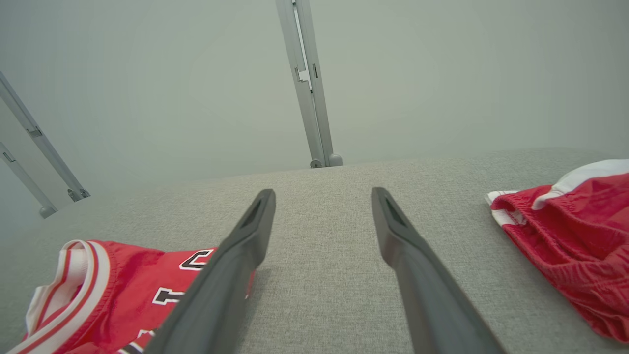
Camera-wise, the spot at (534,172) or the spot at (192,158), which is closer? the spot at (534,172)
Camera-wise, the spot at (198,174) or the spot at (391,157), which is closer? the spot at (391,157)
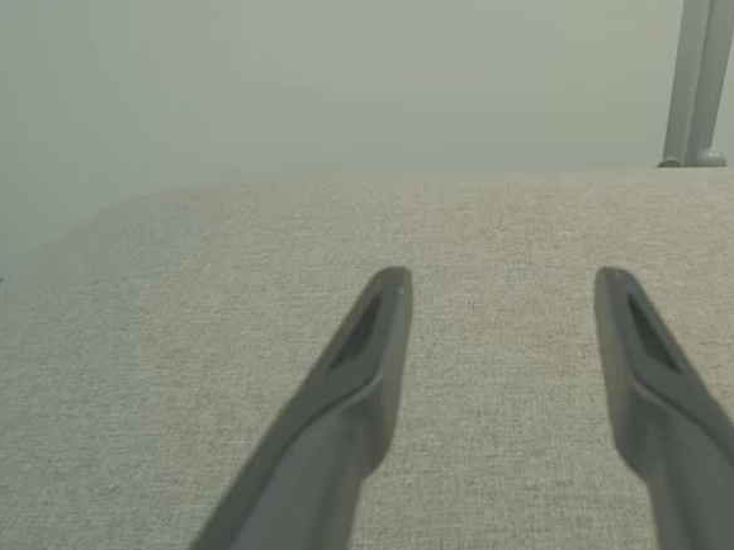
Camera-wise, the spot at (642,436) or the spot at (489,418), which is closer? the spot at (642,436)
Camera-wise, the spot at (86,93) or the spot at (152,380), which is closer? the spot at (152,380)
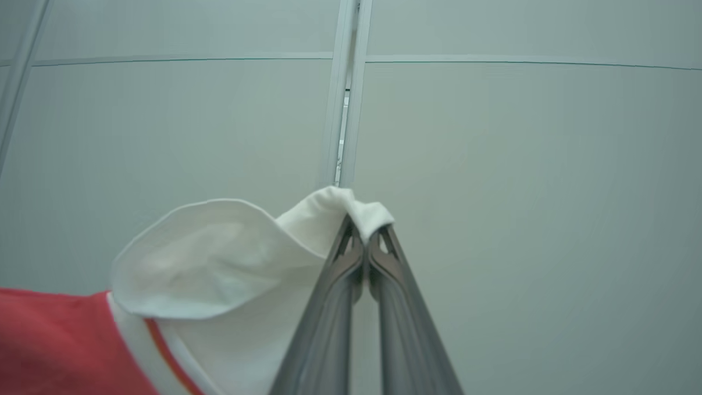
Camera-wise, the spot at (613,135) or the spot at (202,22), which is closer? the spot at (613,135)
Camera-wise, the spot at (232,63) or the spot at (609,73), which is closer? the spot at (609,73)
